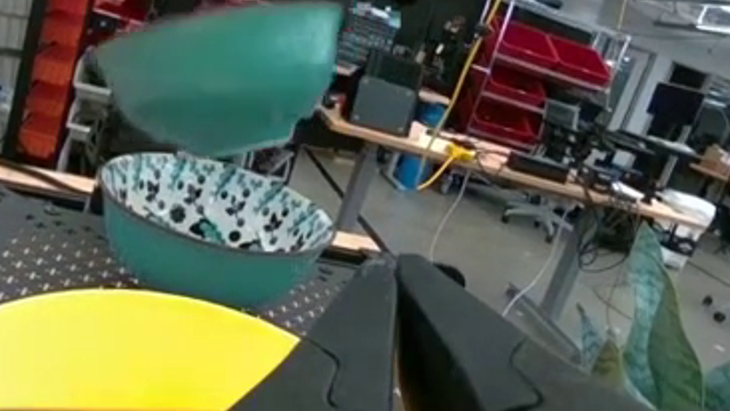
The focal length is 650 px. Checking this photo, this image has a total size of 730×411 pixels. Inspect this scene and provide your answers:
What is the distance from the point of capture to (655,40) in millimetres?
5117

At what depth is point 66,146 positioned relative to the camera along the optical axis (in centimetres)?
229.1

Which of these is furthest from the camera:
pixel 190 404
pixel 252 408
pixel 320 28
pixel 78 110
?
pixel 78 110

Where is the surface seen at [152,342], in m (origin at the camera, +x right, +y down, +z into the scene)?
(-0.069, 0.044, 0.205)

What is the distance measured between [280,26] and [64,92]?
233.9 cm

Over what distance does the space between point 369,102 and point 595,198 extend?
0.98m

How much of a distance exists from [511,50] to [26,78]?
3161 millimetres

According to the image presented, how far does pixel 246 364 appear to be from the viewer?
0.20m

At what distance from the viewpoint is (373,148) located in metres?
2.64

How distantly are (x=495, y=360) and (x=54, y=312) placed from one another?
6.26 inches

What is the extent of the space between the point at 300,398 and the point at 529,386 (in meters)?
0.02

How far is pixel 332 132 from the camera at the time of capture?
97.94 inches

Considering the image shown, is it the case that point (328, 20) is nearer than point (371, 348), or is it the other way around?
point (371, 348)

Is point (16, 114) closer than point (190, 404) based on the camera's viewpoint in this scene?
No

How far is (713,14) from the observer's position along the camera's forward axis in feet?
16.67

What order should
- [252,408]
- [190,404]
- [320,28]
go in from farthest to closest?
[320,28] → [190,404] → [252,408]

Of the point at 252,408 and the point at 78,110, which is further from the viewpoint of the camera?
the point at 78,110

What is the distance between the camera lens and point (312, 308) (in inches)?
14.39

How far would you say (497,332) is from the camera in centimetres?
7.7

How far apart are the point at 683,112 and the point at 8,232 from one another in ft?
16.11

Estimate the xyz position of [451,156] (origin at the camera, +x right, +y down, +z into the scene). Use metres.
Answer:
(0.330, -0.192, 2.500)

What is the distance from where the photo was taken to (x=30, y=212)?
0.35 m

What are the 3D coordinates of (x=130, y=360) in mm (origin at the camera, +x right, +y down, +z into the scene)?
(-75, 49, 203)
